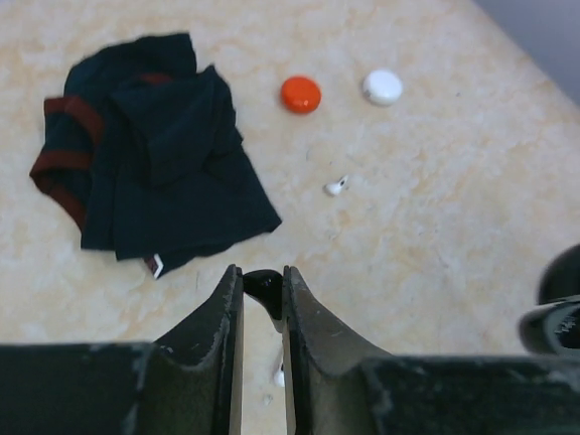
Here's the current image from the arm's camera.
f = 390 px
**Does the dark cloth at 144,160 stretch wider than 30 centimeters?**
no

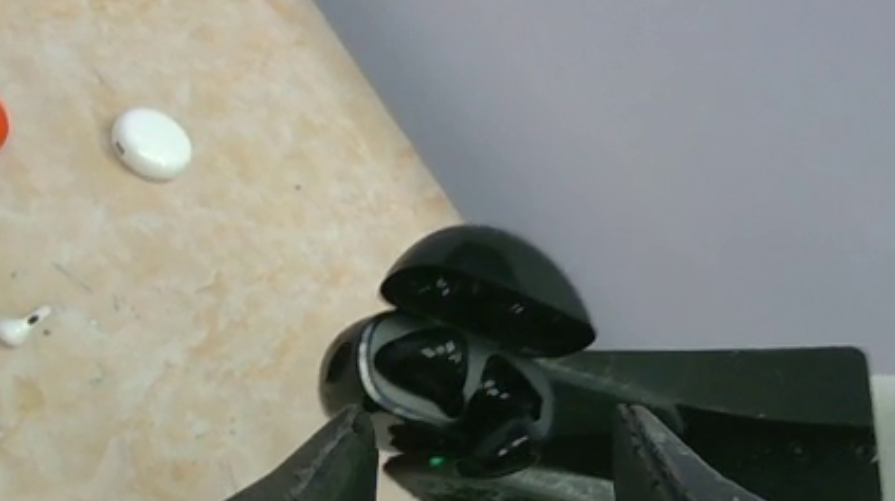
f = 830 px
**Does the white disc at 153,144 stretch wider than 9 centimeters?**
no

